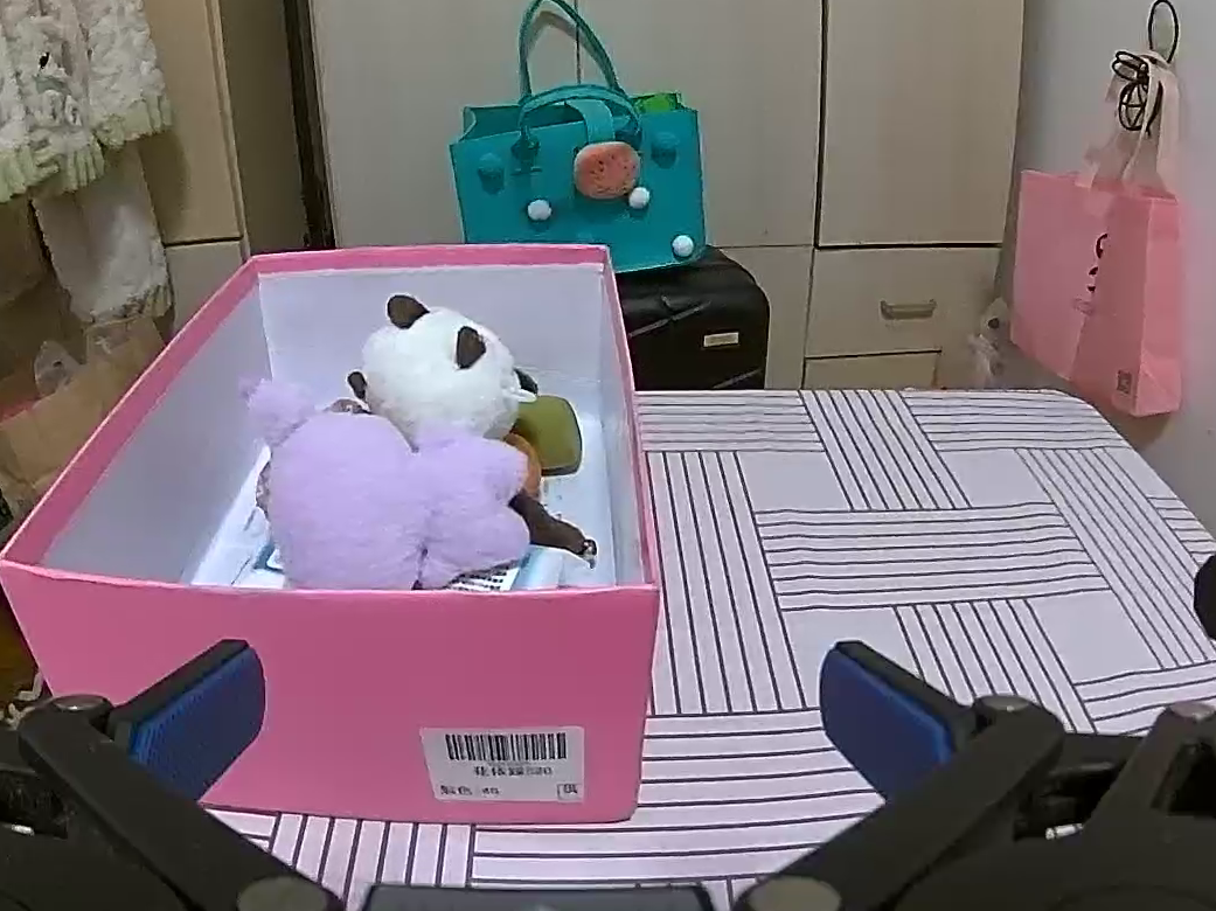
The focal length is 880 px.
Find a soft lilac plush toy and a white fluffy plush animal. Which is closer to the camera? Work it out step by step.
Soft lilac plush toy: pixel (361, 512), depth ≈ 31.9 cm
White fluffy plush animal: pixel (439, 369), depth ≈ 38.4 cm
Depths: 31.9 < 38.4
Answer: soft lilac plush toy
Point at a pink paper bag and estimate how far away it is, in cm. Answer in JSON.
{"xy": [1095, 238], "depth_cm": 91.1}
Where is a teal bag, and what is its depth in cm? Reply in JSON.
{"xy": [589, 164], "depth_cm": 96.8}
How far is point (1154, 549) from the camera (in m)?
0.388
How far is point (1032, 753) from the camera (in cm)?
8.0
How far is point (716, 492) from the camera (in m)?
0.458
